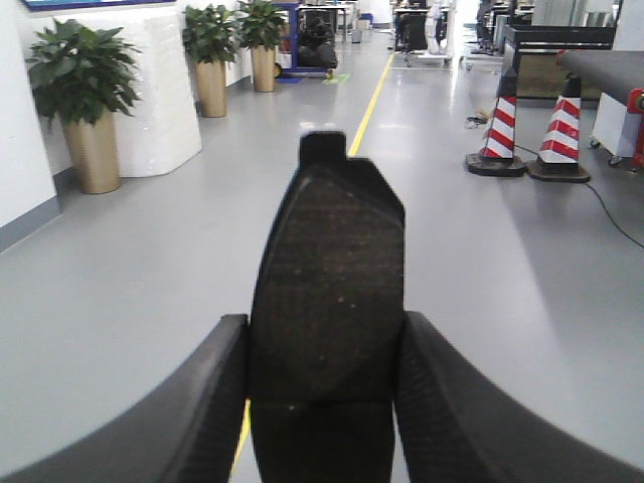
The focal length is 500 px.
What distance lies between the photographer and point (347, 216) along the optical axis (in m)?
0.12

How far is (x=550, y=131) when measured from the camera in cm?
321.2

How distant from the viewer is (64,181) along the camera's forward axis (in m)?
3.22

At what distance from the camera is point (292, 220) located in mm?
115

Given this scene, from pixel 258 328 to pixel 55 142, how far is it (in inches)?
131.63

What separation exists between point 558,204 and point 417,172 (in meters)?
0.91

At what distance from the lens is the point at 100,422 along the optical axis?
1444 millimetres

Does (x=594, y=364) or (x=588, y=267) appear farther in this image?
(x=588, y=267)

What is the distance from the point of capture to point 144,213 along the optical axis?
2.78 metres

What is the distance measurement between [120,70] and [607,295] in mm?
2828

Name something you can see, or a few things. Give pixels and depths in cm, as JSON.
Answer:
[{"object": "white block", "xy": [150, 91], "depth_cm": 316.4}]

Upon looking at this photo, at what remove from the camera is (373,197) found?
11.8 centimetres

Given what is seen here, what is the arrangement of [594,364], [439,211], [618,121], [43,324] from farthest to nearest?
[618,121], [439,211], [43,324], [594,364]

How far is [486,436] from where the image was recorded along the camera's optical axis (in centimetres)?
7.0

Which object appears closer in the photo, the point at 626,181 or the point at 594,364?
the point at 594,364

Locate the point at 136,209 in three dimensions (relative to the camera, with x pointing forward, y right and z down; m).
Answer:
(2.837, -1.050, -0.087)

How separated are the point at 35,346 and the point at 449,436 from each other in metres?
2.01

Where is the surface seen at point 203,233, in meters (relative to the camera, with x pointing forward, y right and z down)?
(2.540, -0.599, 0.045)
